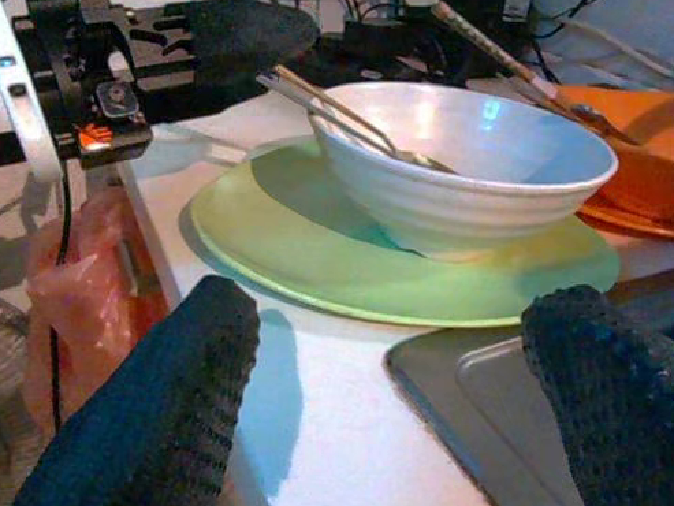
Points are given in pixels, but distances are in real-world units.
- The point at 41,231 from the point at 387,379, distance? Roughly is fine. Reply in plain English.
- About 20 in, straight-line.
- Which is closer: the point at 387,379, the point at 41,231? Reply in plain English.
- The point at 387,379.
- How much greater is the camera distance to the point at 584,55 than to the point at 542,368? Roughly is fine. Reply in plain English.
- 21 in, approximately.
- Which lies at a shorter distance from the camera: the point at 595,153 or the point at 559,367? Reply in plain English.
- That's the point at 559,367.
